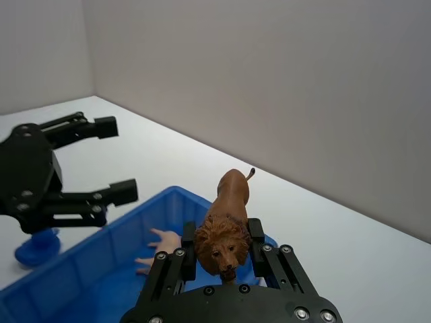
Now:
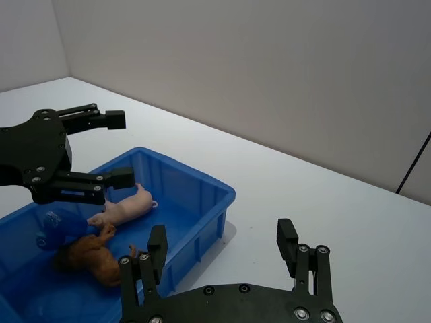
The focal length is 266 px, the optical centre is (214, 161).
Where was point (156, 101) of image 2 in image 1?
[181, 127]
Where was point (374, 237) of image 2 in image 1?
[418, 298]
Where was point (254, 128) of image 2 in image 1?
[283, 164]
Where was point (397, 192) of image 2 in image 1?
out of view
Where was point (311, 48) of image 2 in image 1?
[352, 93]
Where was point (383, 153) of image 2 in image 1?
[422, 204]
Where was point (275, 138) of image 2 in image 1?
[304, 177]
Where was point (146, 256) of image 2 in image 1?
on the gripper
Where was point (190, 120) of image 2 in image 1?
[215, 149]
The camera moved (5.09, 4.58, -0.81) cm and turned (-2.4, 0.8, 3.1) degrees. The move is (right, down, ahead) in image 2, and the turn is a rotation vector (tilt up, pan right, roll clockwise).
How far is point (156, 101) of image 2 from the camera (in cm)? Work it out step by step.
Same point in image 1: (181, 127)
Lens distortion: small
Without the rotation = (181, 127) rotated by (2.4, -0.8, -3.1) degrees = (175, 117)
Disparity in x = 175 - 156 = 19 px
Pixels from centre = 175 - 214 = -39 px
Depth = (focal length * move right - pixels from centre * move ahead) / disparity = (266 * 5.09 - (-39) * (-0.81)) / 19 = (1353.94 - 31.59) / 19 = 1322.35 / 19 = 69.6 cm
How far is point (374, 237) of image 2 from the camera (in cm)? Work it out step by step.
Same point in image 1: (418, 298)
Lens distortion: small
Without the rotation = (418, 298) rotated by (2.4, -0.8, -3.1) degrees = (415, 272)
Disparity in x = 415 - 374 = 41 px
Pixels from centre = 415 - 214 = 201 px
Depth = (focal length * move right - pixels from centre * move ahead) / disparity = (266 * 5.09 - 201 * (-0.81)) / 41 = (1353.94 - (-162.81)) / 41 = 1516.75 / 41 = 37.0 cm
